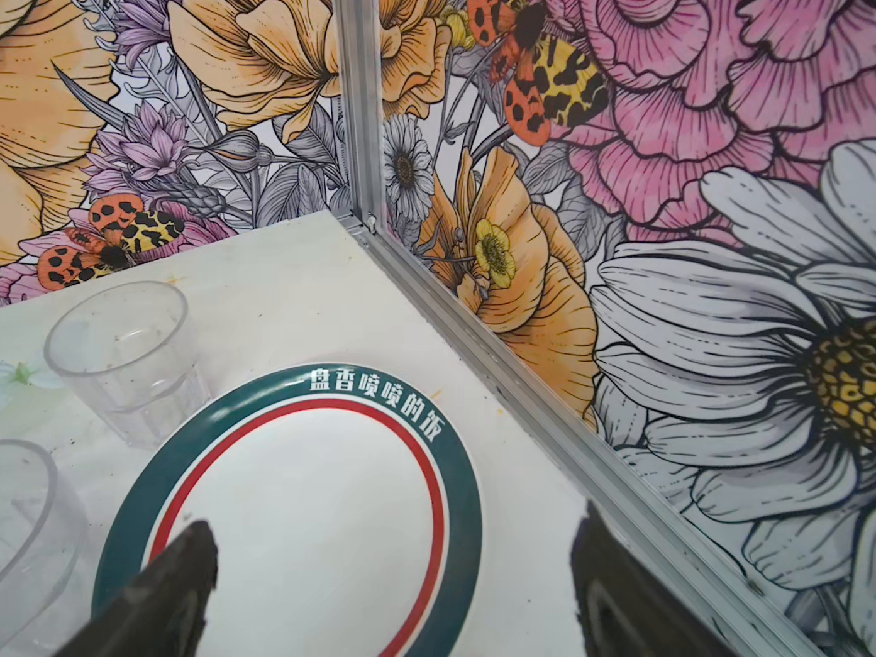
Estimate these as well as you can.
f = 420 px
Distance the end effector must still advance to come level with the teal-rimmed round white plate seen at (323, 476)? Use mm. 129mm from the fingertips.
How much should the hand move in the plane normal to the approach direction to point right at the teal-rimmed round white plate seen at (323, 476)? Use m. Shift 0.040m to the left and 0.122m down.
